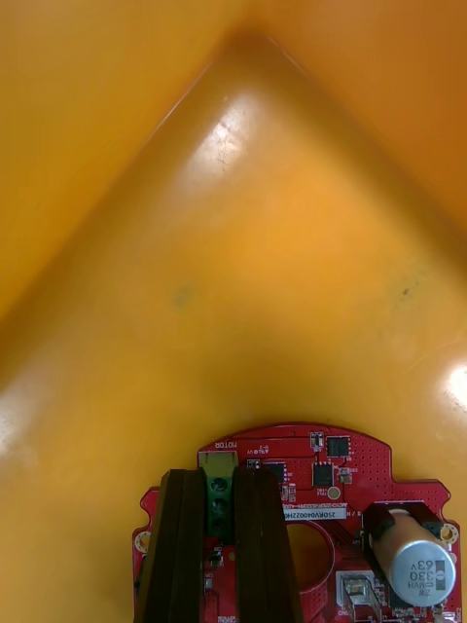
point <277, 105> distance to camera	9.7 cm.
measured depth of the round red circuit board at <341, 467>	10.7 cm.
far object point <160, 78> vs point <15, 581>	Point <15, 581>.
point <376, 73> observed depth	8.9 cm.
